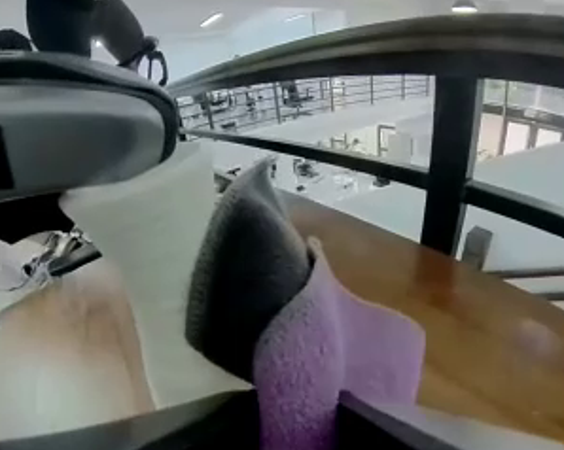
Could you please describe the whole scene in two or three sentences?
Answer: A gripper at the bottom of the view is at a soft purple piece of material, with a dark grey piece right beside it, above a brown wooden surface. A pale, whitish object and a rounded grey and black object are on the left. Behind a dark railing there is a bright, spacious interior with more railings in the distance.
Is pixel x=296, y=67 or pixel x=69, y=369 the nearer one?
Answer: It looks like pixel x=69, y=369 is nearer.
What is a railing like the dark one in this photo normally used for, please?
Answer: Preventing people from falling
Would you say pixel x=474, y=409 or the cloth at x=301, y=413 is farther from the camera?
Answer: Pixel x=474, y=409 lies farther out.
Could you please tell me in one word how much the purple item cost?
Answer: Unknown
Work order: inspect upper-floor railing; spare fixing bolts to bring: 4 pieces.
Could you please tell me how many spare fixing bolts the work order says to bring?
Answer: 4 pieces
